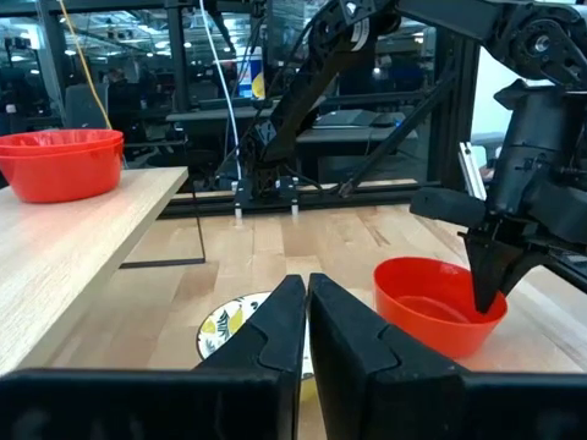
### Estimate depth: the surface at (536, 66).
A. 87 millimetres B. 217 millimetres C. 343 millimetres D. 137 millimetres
C.

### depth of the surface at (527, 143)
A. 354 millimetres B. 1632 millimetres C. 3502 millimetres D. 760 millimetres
A.

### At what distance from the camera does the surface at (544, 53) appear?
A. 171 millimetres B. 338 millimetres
B.

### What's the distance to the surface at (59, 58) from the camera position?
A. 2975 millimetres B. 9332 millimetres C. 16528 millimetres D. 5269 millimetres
A.

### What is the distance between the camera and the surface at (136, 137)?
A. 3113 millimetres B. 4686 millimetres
A.

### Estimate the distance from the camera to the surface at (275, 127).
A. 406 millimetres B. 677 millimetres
B.

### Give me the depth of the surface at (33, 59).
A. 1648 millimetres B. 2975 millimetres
B.

